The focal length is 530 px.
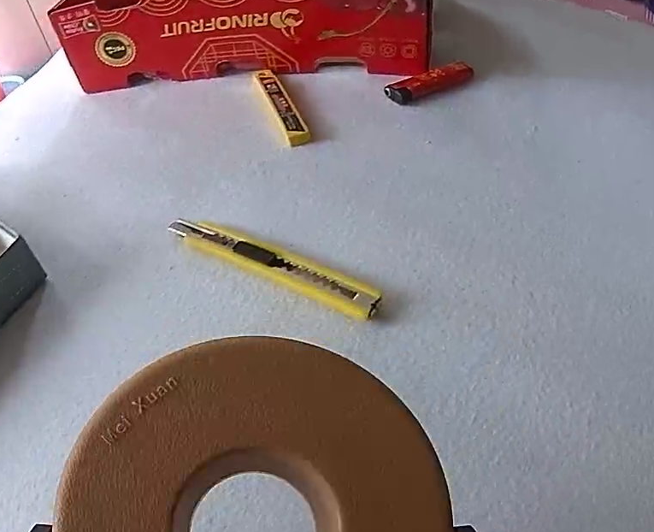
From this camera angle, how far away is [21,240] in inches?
9.85

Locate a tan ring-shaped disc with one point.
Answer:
[155,487]

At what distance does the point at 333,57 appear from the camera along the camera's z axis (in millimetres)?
384

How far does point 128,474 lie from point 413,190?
0.791 ft

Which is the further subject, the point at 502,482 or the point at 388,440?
the point at 502,482

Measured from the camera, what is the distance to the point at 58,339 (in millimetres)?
248

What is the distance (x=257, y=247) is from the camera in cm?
26.5

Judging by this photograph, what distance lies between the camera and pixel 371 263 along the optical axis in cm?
26.5

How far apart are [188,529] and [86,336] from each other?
0.594 feet

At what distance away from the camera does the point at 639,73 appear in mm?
402

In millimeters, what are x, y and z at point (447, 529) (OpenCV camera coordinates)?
(26, 51, 95)

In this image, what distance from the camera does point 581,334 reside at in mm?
234

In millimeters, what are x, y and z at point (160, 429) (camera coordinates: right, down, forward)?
(-33, 32, 97)

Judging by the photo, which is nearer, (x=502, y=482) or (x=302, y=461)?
(x=302, y=461)

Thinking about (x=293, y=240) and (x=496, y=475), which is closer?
(x=496, y=475)

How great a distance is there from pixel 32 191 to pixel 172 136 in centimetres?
10.7

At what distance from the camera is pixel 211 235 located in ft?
0.902

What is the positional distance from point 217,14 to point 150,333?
249 millimetres
